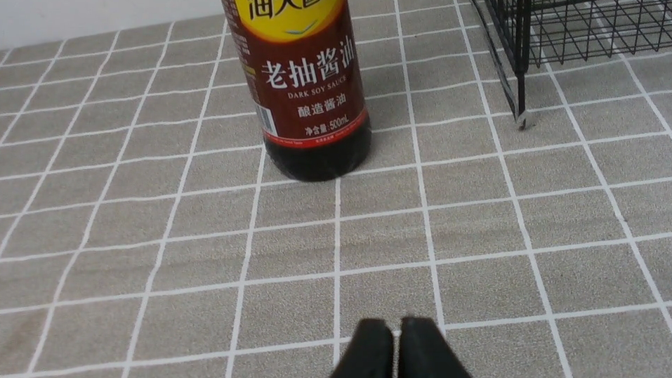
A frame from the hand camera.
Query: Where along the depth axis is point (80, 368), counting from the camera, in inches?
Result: 11.8 inches.
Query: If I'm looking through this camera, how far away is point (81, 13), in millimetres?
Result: 570 millimetres.
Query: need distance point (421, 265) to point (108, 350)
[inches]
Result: 6.1 inches.
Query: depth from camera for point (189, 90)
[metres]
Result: 0.478 metres.
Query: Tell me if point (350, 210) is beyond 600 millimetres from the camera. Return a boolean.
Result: False
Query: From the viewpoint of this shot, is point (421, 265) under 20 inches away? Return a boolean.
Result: True
